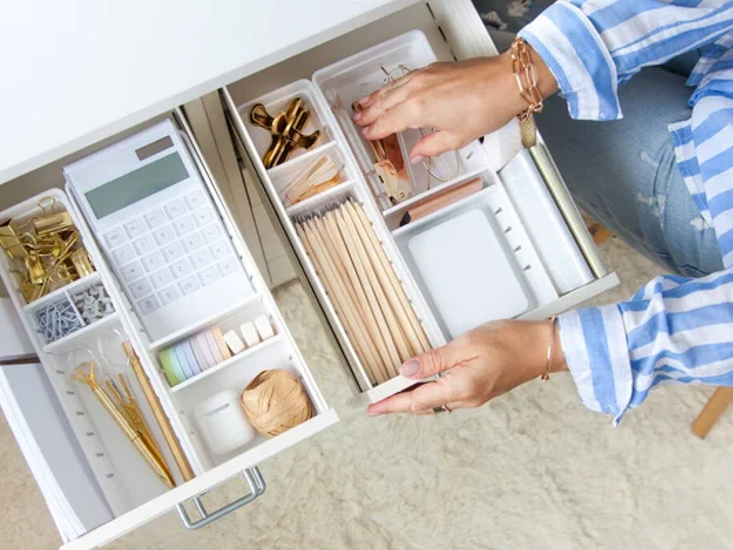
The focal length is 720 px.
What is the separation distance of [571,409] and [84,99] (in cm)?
102

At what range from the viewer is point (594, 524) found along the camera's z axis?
50.8 inches

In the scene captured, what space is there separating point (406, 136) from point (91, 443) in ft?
1.57

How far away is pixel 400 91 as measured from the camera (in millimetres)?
725

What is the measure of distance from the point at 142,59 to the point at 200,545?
3.01ft

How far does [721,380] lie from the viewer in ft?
2.20

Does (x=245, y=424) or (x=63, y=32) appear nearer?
(x=63, y=32)

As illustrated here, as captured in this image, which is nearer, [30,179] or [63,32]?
[63,32]

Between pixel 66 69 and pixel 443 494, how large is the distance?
38.2 inches

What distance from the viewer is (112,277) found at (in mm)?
715

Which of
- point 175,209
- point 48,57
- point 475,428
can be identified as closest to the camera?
point 48,57

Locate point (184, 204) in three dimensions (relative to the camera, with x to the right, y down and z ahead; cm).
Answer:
(-18, -7, 73)

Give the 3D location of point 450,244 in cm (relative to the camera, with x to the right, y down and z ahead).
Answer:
(9, -3, 79)

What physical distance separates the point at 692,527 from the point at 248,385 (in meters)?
0.95

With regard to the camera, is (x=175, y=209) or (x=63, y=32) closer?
(x=63, y=32)

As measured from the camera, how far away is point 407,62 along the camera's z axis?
2.74ft

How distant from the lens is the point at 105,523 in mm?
665

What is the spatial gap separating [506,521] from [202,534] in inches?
21.1

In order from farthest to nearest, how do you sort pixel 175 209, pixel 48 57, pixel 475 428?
pixel 475 428
pixel 175 209
pixel 48 57

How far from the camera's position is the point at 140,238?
0.73m

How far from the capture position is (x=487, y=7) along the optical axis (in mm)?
963

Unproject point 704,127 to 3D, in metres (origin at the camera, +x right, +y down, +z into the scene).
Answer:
(0.35, -0.15, 0.74)

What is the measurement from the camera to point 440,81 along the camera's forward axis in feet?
2.30
